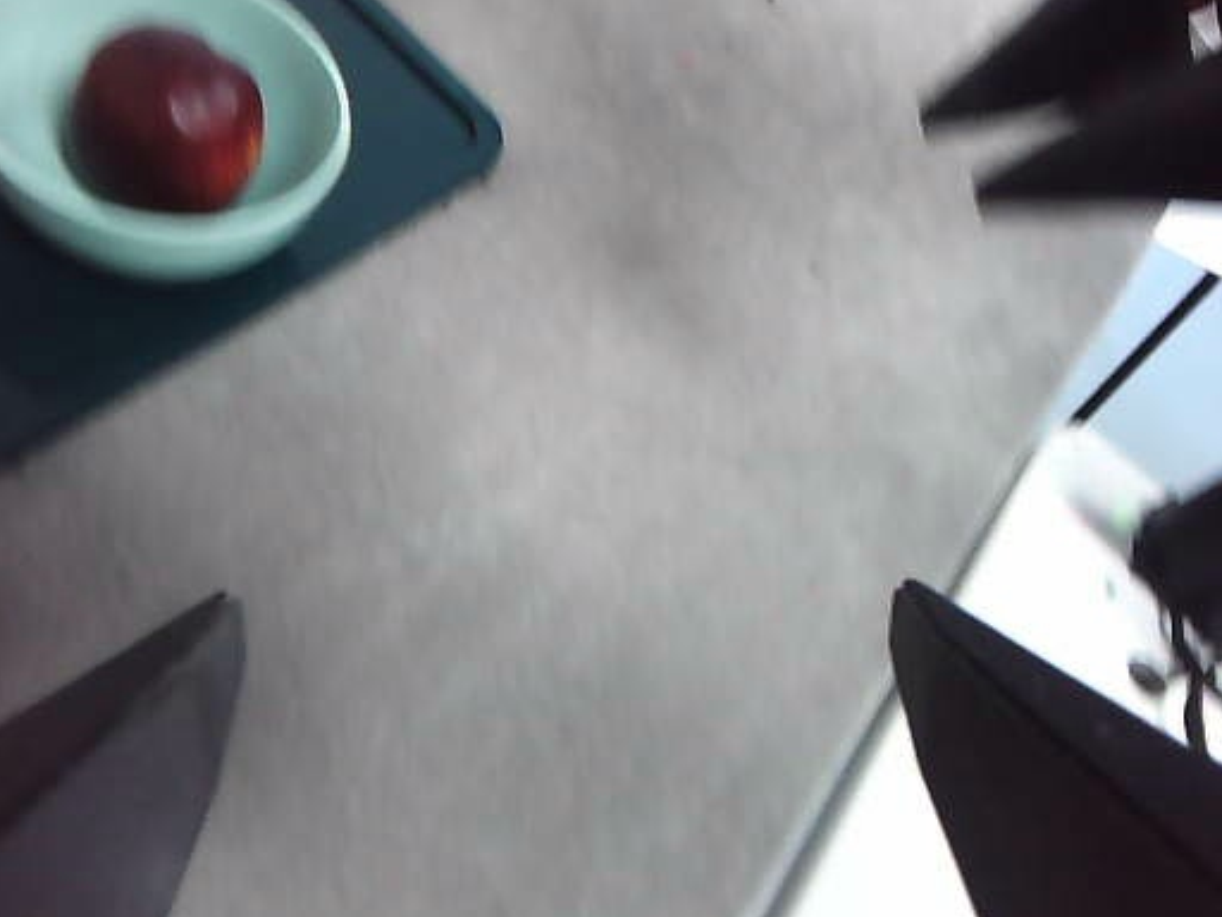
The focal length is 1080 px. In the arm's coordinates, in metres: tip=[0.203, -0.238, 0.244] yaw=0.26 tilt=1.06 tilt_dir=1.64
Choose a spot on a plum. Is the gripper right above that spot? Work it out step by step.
Plum: pixel (170, 118)
Where the gripper would land: below the picture
Gap right in the picture ≈ -0.087 m
Gap up in the picture ≈ 0.226 m
Picture right, in the arm's axes = (cos(yaw), sin(yaw)) = (cos(0.26), sin(0.26)) = (0.966, 0.257)
Picture up, in the arm's axes = (-sin(yaw), cos(yaw)) = (-0.257, 0.966)
Move = gap right · picture right + gap up · picture up = -0.087 · (0.966, 0.257) + 0.226 · (-0.257, 0.966) = (-0.142, 0.196) m
New position = tip + move = (0.203, -0.238) + (-0.142, 0.196) = (0.061, -0.042) m
Distance to move = √((-0.142)² + 0.196²) = 0.242 m
Lined up (within 0.02 m)? 0.242 ≥ 0.02, so no
